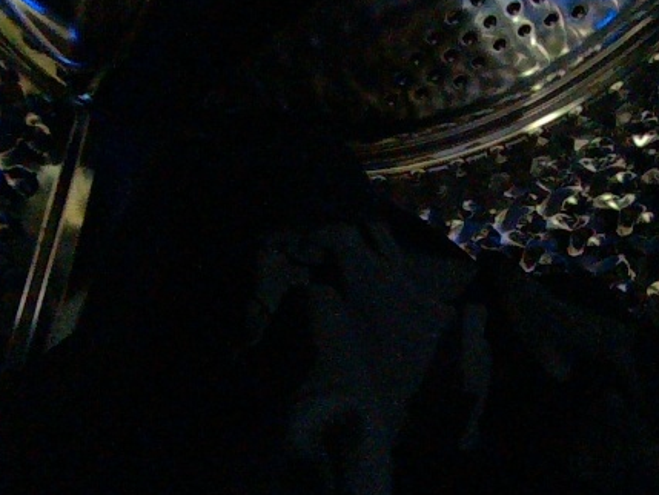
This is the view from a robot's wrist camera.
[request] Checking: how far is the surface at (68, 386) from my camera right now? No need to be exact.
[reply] 0.08 m
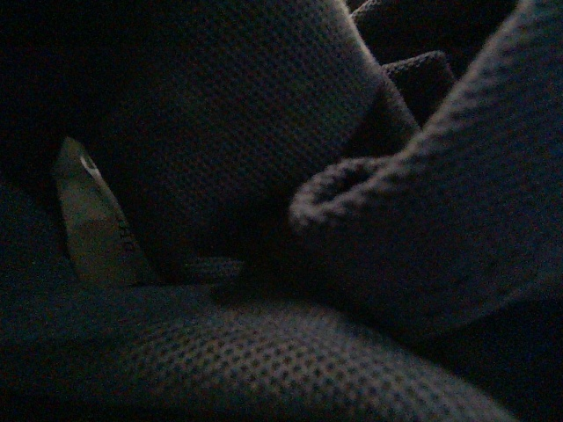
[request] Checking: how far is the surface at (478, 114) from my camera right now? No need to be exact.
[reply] 0.07 m
